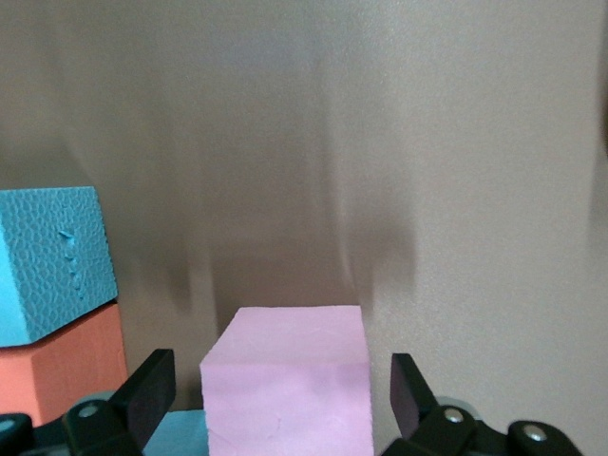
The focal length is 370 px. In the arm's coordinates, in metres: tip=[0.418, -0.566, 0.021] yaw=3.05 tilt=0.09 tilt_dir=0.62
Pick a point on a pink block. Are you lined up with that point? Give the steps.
Pink block: at (285, 381)
Going straight down, the gripper lands at: (283, 371)
Gap right in the image ≈ 0.006 m
Gap up in the image ≈ 0.015 m (measured in the arm's xy plane; from this camera angle, the point appears below the landing spot)
Image right, in the arm's axes = (cos(yaw), sin(yaw)) = (cos(3.05), sin(3.05)) = (-0.996, 0.091)
Image up, in the arm's axes = (-sin(yaw), cos(yaw)) = (-0.091, -0.996)
Move = gap right × image right + gap up × image up = 0.006 × (-0.996, 0.091) + 0.015 × (-0.091, -0.996) = (-0.007, -0.014) m
Goal = tip + move = (0.418, -0.566) + (-0.007, -0.014) = (0.411, -0.580) m
Distance to move = √((-0.007)² + (-0.014)²) = 0.016 m
Lined up (within 0.02 m)? 0.016 < 0.02, so yes
